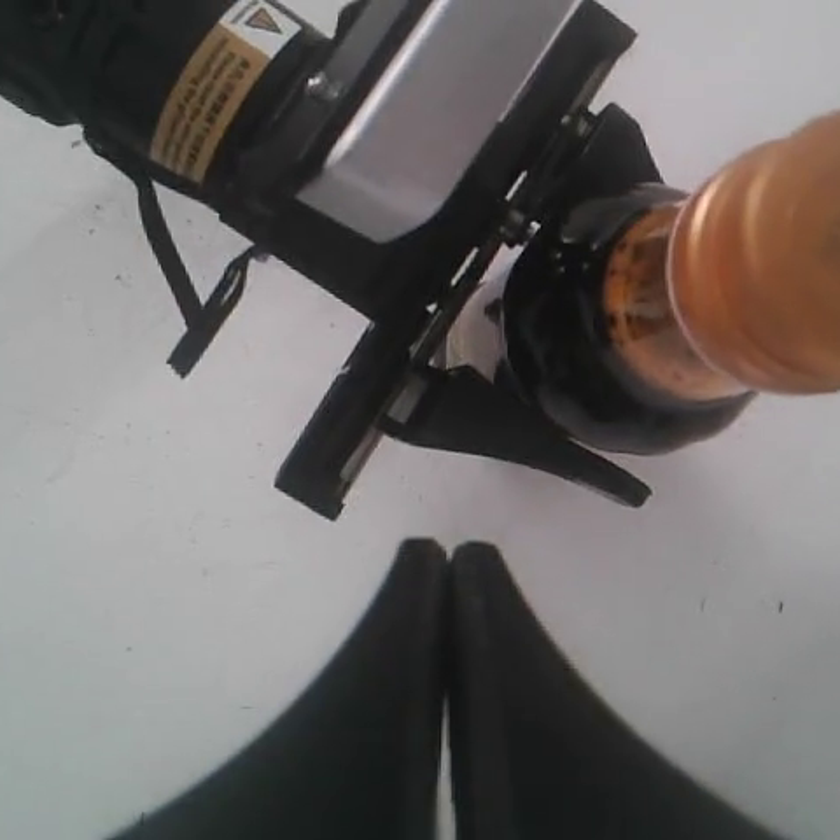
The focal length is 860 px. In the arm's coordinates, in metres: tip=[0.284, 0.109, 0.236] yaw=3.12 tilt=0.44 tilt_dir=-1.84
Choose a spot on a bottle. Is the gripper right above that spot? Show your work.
Bottle: at (826, 266)
Going straight down, the gripper lands at: (368, 502)
Error right in the picture ≈ 0.053 m
Error up in the picture ≈ 0.049 m
Picture right, in the arm's axes = (cos(yaw), sin(yaw)) = (cos(3.12), sin(3.12)) = (-1.000, 0.022)
Picture up, in the arm's axes = (-sin(yaw), cos(yaw)) = (-0.022, -1.000)
Move = error right × picture right + error up × picture up = 0.053 × (-1.000, 0.022) + 0.049 × (-0.022, -1.000) = (-0.054, -0.048) m
Goal = tip + move = (0.284, 0.109) + (-0.054, -0.048) = (0.230, 0.061) m
Distance to move = √((-0.054)² + (-0.048)²) = 0.072 m
Lined up (within 0.02 m)? 0.072 ≥ 0.02, so no
